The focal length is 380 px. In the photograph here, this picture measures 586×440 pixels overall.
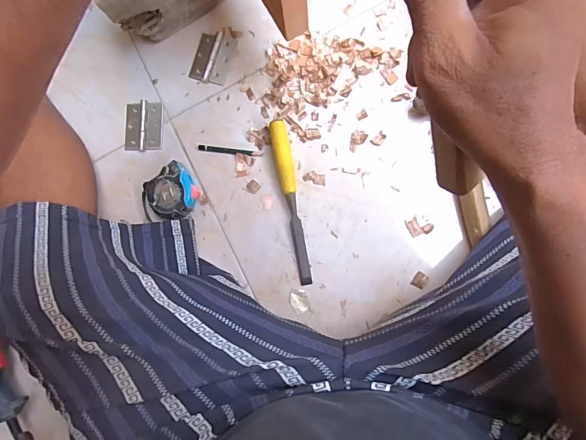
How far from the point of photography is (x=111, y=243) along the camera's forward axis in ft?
1.639

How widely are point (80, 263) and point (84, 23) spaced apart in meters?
0.432

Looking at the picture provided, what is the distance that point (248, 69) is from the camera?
588 mm

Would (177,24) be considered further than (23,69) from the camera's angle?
Yes

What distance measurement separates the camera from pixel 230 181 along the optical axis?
1.873 ft

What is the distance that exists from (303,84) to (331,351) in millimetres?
381

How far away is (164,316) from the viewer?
42.2 centimetres

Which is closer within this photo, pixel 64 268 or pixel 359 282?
pixel 64 268

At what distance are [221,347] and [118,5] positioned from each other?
1.546 feet

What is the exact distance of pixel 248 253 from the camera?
556 mm

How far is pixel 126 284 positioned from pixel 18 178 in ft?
0.671

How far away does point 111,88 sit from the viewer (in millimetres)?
614

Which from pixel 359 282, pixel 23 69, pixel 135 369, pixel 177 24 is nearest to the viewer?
pixel 23 69

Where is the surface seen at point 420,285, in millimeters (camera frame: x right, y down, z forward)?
(173, 89, 519)

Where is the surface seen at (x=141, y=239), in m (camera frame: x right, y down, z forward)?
(-0.215, 0.027, 0.540)

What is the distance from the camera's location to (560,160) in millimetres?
189

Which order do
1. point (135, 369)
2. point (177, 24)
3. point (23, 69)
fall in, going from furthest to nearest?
point (177, 24) > point (135, 369) > point (23, 69)

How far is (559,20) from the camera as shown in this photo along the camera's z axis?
0.158 m

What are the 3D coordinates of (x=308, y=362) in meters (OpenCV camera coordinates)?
(0.015, 0.144, 0.386)

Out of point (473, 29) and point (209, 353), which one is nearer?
point (473, 29)

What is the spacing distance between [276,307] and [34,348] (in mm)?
285

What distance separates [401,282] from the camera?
52.4cm

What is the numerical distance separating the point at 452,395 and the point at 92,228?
17.79 inches
